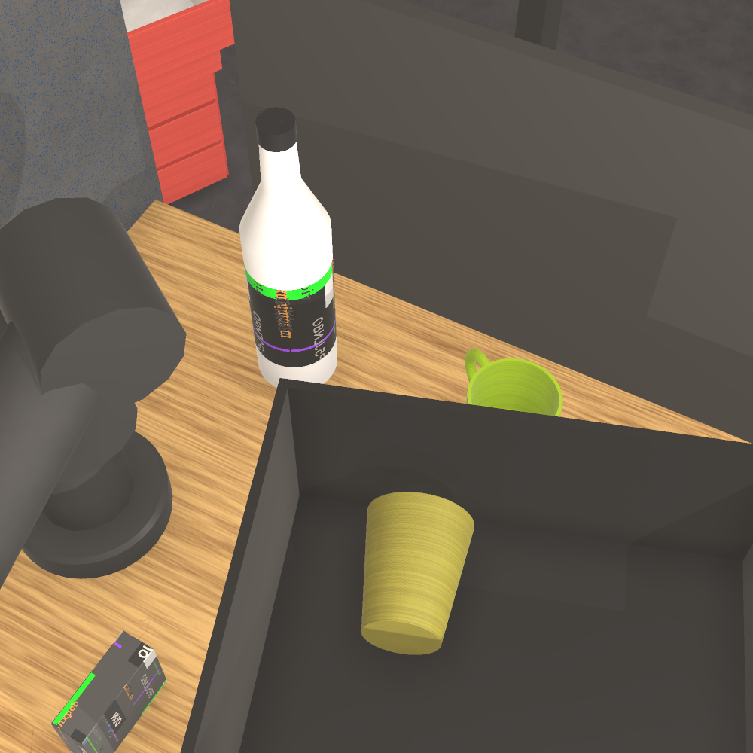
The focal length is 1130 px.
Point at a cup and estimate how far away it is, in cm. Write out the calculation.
Location: (412, 570)
Edges: (384, 649), (427, 494)
Size in the image = √((427 - 384)² + (649 - 494)²) = 161 px
Physical size ≈ 12.6 cm
Distance = focal length × physical size / size in the image = 1130 × 12.6 / 161 = 88.4 cm
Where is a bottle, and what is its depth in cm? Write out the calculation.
Location: (288, 262)
Edges: (242, 249), (331, 243)
Size in the image = √((331 - 242)² + (249 - 243)²) = 89 px
Physical size ≈ 7.3 cm
Distance = focal length × physical size / size in the image = 1130 × 7.3 / 89 = 92.7 cm
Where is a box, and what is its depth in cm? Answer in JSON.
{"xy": [111, 698], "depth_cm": 82.8}
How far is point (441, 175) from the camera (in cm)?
127.0
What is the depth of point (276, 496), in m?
0.881
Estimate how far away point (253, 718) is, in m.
0.885
